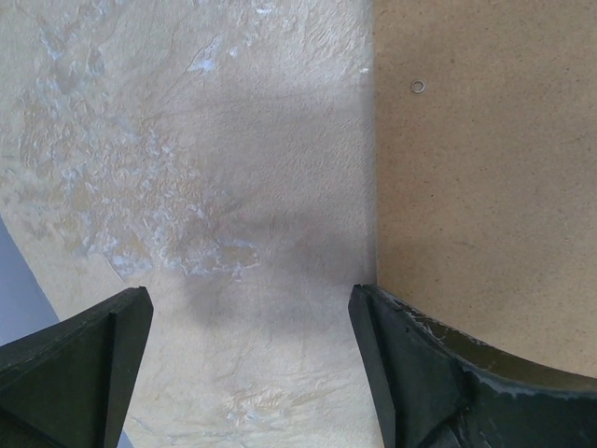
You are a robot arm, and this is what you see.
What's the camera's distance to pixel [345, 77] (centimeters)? It's 12.9cm away.
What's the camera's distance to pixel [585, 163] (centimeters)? It's 12.3cm away.
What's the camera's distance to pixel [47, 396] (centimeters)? It's 7.8cm away.
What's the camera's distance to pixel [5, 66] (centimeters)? It's 15.5cm away.
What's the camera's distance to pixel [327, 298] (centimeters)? It's 15.8cm away.
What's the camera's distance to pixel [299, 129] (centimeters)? It's 13.8cm away.
